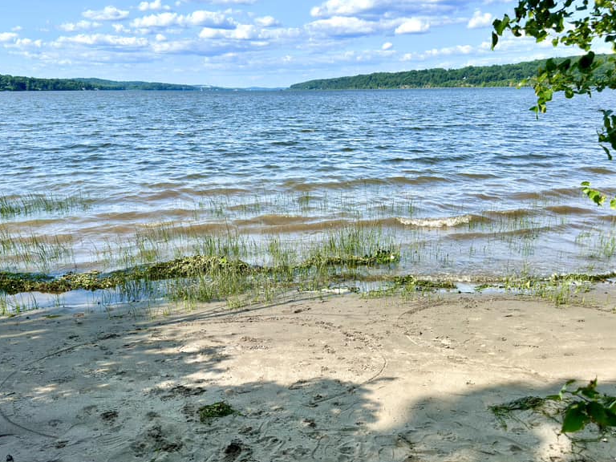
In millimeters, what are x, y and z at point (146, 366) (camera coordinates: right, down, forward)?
(-1868, 1571, 5916)

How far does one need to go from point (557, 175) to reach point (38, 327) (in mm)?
20334

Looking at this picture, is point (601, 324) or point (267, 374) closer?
point (267, 374)

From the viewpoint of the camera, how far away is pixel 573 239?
1298 centimetres

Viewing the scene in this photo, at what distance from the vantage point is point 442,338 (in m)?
6.85

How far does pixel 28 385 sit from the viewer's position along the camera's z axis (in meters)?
5.43

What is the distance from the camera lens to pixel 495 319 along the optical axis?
7589 millimetres

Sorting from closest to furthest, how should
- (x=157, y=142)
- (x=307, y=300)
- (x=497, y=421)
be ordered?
(x=497, y=421) < (x=307, y=300) < (x=157, y=142)

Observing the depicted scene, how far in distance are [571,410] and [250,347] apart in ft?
16.2

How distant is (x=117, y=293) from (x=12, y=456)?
5.33 metres

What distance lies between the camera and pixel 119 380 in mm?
5545

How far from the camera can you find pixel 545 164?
24.3 m

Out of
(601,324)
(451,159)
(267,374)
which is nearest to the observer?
(267,374)

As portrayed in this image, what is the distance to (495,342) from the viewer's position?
6688mm

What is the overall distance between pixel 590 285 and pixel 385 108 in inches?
2790

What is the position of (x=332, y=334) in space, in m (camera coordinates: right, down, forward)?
(0.33, 1.40, 7.06)

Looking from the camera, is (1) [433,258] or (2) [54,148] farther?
(2) [54,148]

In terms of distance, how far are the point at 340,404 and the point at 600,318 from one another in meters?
4.68

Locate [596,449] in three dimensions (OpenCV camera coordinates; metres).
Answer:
(2.24, 1.70, 4.10)

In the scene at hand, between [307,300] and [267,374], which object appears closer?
[267,374]

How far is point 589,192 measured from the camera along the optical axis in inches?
238

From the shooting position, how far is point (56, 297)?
9.14 metres

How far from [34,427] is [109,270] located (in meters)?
6.40
